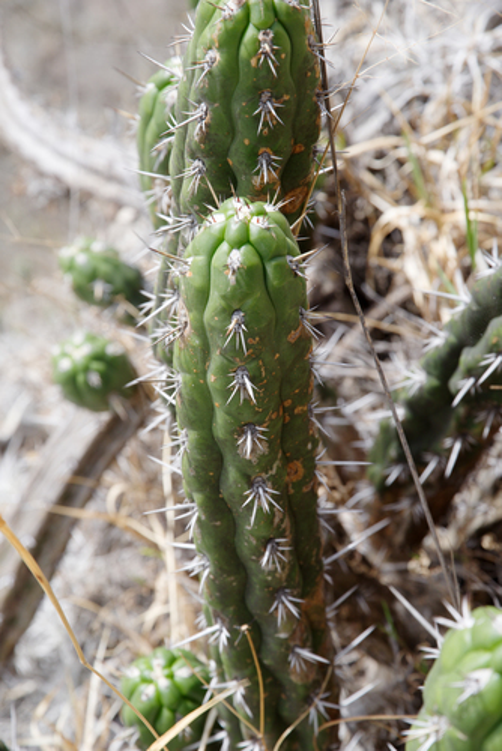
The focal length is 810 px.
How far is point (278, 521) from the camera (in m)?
0.289
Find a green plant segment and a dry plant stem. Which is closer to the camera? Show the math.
Green plant segment: pixel (158, 137), depth ≈ 34.0 cm
Dry plant stem: pixel (390, 398), depth ≈ 29.4 cm
Comparison: 29.4 < 34.0
Answer: dry plant stem
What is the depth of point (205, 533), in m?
0.295
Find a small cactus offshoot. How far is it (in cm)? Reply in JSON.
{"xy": [101, 274], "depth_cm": 49.5}
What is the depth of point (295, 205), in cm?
30.7
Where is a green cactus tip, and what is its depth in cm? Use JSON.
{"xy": [92, 371], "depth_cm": 48.9}
